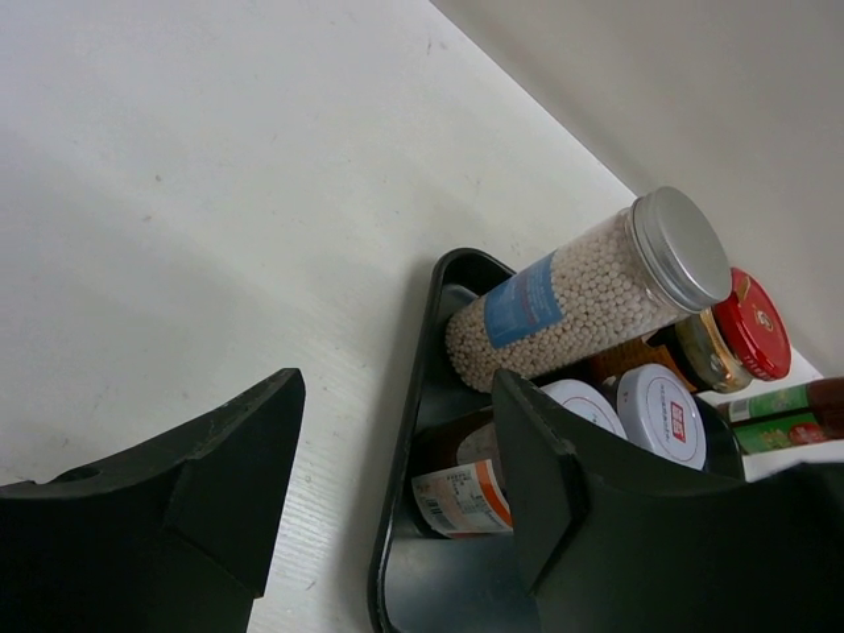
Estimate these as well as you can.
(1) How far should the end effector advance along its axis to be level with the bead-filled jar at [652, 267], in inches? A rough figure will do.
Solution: The bead-filled jar at [652, 267] is 3 in ahead.
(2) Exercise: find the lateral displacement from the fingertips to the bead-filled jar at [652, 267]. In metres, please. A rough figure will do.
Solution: Just about 0.11 m right.
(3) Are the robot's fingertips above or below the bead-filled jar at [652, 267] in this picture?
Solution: In the picture, the robot's fingertips are below the bead-filled jar at [652, 267].
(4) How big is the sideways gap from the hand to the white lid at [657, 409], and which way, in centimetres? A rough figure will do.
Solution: 13 cm right to line up with the white lid at [657, 409].
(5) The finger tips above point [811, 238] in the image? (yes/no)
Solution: No.
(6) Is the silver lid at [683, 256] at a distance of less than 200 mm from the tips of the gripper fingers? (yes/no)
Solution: yes
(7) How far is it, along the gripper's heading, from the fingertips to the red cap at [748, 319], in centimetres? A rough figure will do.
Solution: 9 cm more.
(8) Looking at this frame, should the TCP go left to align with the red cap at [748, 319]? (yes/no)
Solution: no
